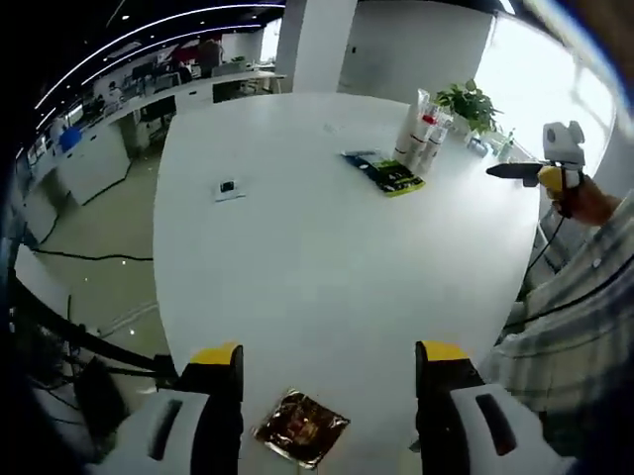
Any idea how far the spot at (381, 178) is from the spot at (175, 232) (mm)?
349mm
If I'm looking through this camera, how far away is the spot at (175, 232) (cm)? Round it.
23cm
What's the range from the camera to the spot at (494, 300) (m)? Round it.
0.23m
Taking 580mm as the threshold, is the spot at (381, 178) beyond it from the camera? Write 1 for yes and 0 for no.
0
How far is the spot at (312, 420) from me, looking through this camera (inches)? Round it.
5in
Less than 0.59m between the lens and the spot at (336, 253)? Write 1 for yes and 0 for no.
1
